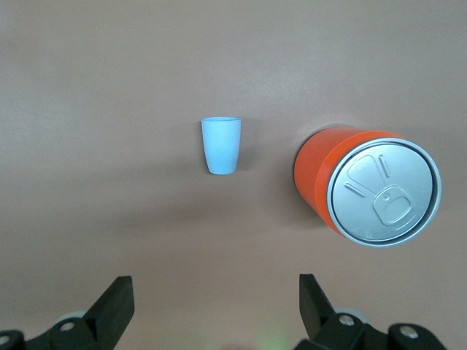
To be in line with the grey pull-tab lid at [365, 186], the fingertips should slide 19.9 centimetres to the right.
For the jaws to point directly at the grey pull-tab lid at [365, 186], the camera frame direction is up.
